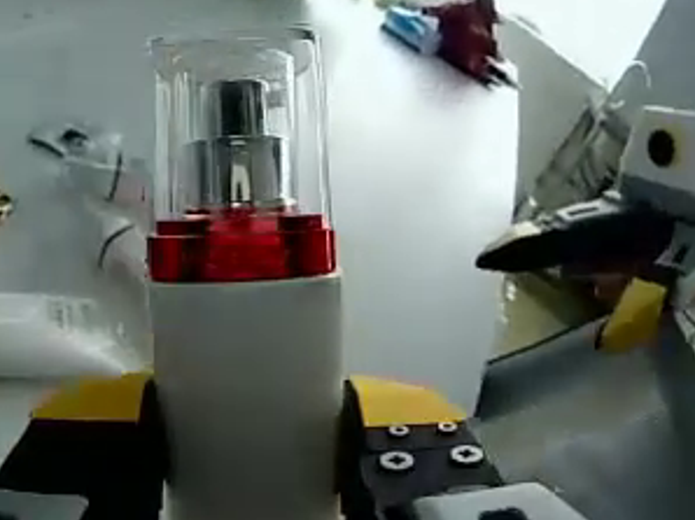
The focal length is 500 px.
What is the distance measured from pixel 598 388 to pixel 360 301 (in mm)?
206

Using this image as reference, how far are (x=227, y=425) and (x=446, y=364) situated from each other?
1.081 feet

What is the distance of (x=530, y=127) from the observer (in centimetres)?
229.3

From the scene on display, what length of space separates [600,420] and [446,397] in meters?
0.124

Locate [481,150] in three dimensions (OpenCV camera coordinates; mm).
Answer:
(232, -174, 806)

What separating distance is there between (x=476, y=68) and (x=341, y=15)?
0.389 m

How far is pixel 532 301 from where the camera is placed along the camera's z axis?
222.2cm

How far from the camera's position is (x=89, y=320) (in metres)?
0.256

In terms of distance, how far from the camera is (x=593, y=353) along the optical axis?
359 millimetres

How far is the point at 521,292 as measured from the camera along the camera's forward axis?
2224mm

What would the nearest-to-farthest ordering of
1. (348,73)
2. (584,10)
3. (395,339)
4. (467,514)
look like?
(467,514)
(395,339)
(348,73)
(584,10)

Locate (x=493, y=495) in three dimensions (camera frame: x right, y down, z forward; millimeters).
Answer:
(25, 38, 70)

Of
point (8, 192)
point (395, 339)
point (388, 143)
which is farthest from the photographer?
point (388, 143)

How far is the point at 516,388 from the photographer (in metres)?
0.394

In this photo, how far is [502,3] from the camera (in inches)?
83.71

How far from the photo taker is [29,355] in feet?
0.684

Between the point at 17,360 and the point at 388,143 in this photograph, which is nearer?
the point at 17,360

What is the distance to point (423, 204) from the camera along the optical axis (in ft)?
1.847

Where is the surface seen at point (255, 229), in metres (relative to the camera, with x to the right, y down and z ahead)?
(-0.017, -0.006, 0.091)

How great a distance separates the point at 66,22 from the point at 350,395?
22.07 inches

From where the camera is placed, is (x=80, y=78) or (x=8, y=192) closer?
(x=8, y=192)

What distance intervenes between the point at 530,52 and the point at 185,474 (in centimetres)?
244.0
